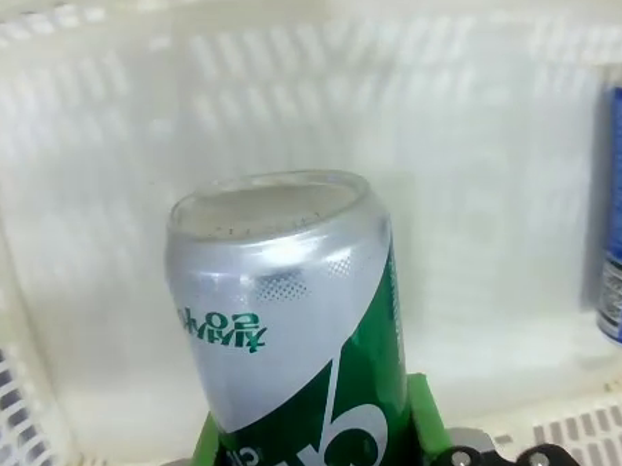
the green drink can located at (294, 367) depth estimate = 9.5 cm
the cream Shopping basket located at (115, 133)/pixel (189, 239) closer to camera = pixel (189, 239)
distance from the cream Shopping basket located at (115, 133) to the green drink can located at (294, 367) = 16.1 cm
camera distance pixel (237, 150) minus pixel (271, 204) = 11.4 cm
